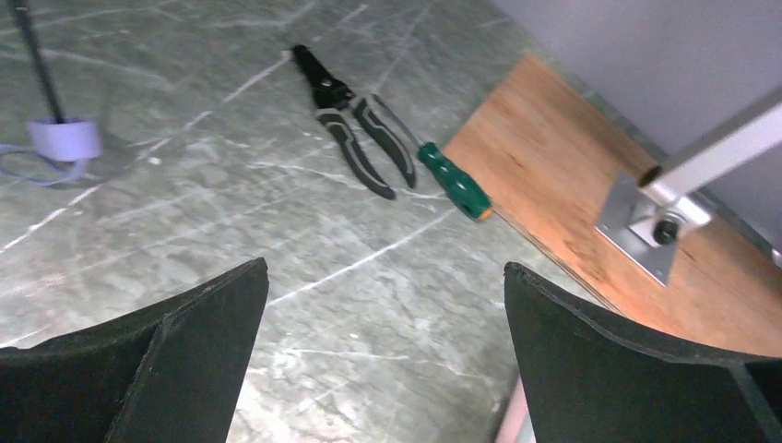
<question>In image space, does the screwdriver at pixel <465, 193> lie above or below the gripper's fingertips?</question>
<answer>Above.</answer>
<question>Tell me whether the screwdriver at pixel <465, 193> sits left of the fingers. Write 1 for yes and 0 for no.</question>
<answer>0</answer>
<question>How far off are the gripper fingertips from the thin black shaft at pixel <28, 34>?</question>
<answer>273 mm.</answer>
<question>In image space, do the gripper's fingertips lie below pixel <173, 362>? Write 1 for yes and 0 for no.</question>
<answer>0.</answer>
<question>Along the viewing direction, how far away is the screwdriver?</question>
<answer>368 mm.</answer>
